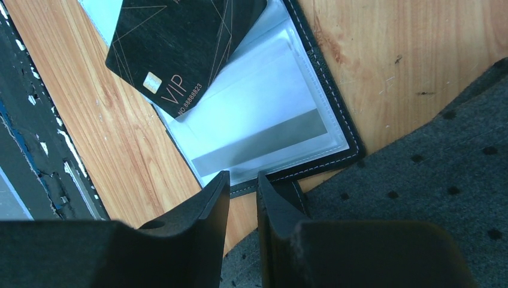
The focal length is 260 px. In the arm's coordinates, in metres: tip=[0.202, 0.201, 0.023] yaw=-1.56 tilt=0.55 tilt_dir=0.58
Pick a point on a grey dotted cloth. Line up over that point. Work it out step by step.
Grey dotted cloth: at (432, 179)
Where the gripper would land: (242, 174)
Gap right in the picture ≈ 0.090 m
Gap up in the picture ≈ 0.019 m
Picture right, in the arm's axes = (cos(yaw), sin(yaw)) = (cos(-1.56), sin(-1.56)) = (0.011, -1.000)
Picture up, in the arm's axes = (-sin(yaw), cos(yaw)) = (1.000, 0.011)
Move = gap right * picture right + gap up * picture up = 0.090 * (0.011, -1.000) + 0.019 * (1.000, 0.011) = (0.020, -0.090) m
Goal = tip + move = (0.202, 0.201) + (0.020, -0.090) = (0.222, 0.111) m
Length of the move = sqrt(0.020^2 + (-0.090)^2) = 0.092 m
Lined up already (within 0.02 m)? 0.092 >= 0.02, so no
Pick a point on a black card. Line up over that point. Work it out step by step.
Black card: at (178, 36)
Where the gripper would land: (242, 174)
Gap right in the picture ≈ -0.027 m
Gap up in the picture ≈ 0.075 m
Picture right, in the arm's axes = (cos(yaw), sin(yaw)) = (cos(-1.56), sin(-1.56)) = (0.011, -1.000)
Picture up, in the arm's axes = (-sin(yaw), cos(yaw)) = (1.000, 0.011)
Move = gap right * picture right + gap up * picture up = -0.027 * (0.011, -1.000) + 0.075 * (1.000, 0.011) = (0.075, 0.028) m
Goal = tip + move = (0.202, 0.201) + (0.075, 0.028) = (0.277, 0.229) m
Length of the move = sqrt(0.075^2 + 0.028^2) = 0.080 m
Lined up already (within 0.02 m)? 0.080 >= 0.02, so no
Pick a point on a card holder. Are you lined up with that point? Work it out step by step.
Card holder: at (267, 123)
Where the gripper would land: (242, 174)
Gap right in the picture ≈ 0.014 m
Gap up in the picture ≈ 0.034 m
Picture right, in the arm's axes = (cos(yaw), sin(yaw)) = (cos(-1.56), sin(-1.56)) = (0.011, -1.000)
Picture up, in the arm's axes = (-sin(yaw), cos(yaw)) = (1.000, 0.011)
Move = gap right * picture right + gap up * picture up = 0.014 * (0.011, -1.000) + 0.034 * (1.000, 0.011) = (0.034, -0.014) m
Goal = tip + move = (0.202, 0.201) + (0.034, -0.014) = (0.236, 0.187) m
Length of the move = sqrt(0.034^2 + (-0.014)^2) = 0.037 m
Lined up (within 0.02 m)? 0.037 >= 0.02, so no
